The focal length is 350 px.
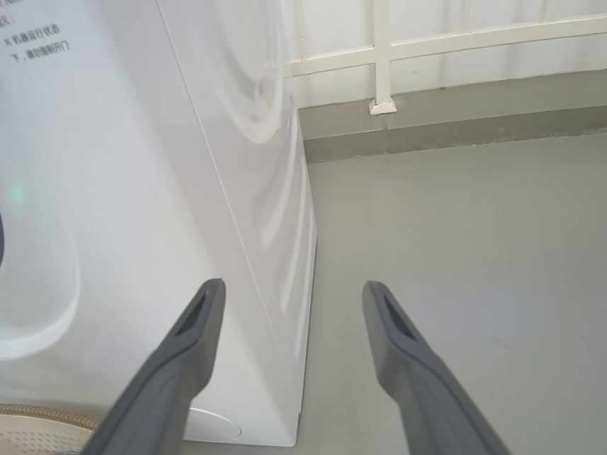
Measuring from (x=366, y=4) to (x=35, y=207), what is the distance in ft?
2.936

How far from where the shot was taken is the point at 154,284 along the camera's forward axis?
218 millimetres

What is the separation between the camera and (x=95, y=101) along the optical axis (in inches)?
5.72

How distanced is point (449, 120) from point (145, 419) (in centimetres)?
98.7

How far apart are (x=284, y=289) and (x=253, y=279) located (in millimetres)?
116

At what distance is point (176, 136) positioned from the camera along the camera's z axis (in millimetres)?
174

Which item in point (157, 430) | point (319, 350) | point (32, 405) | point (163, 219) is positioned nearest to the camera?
point (157, 430)

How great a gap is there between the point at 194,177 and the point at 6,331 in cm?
28.8

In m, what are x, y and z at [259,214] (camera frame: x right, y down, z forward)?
(-0.039, -0.010, 0.310)

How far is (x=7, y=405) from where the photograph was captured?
36.4 cm

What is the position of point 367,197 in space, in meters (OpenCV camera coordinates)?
(0.149, -0.069, 0.825)

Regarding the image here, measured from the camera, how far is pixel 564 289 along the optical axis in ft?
1.773

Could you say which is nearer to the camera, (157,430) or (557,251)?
(157,430)

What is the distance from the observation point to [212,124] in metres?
0.216

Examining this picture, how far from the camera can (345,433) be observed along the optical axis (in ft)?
1.383

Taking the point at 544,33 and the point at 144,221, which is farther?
the point at 544,33

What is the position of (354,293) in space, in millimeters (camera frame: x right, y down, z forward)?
(86, 113, 595)

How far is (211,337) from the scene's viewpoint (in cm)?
8.6

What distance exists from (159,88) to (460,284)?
554mm

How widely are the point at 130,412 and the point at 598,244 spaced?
75.6 centimetres

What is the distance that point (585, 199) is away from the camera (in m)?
0.697

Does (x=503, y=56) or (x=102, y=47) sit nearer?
(x=102, y=47)

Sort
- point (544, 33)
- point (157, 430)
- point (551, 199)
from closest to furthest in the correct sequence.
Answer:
1. point (157, 430)
2. point (551, 199)
3. point (544, 33)
